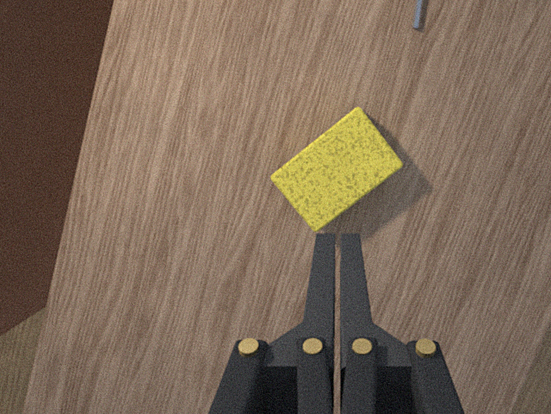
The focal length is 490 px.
Query: Estimate the straight-line distance from the gripper tips to the sponge at (x=337, y=170). A rough figure will do.
Result: Approx. 299 mm
Query: Estimate the straight-line distance from the gripper tips to the driver bit at (x=417, y=14). A rough figure will do.
Result: Approx. 360 mm
Query: Estimate the straight-line distance from the gripper tips to pixel (x=96, y=135). A rough figure will do.
Result: Approx. 417 mm
Query: Estimate the straight-line distance from the gripper tips to pixel (x=502, y=246). A rough figure will do.
Result: Approx. 381 mm
Query: Estimate the straight-line distance from the gripper tips to pixel (x=170, y=305). A rough figure will do.
Result: Approx. 413 mm
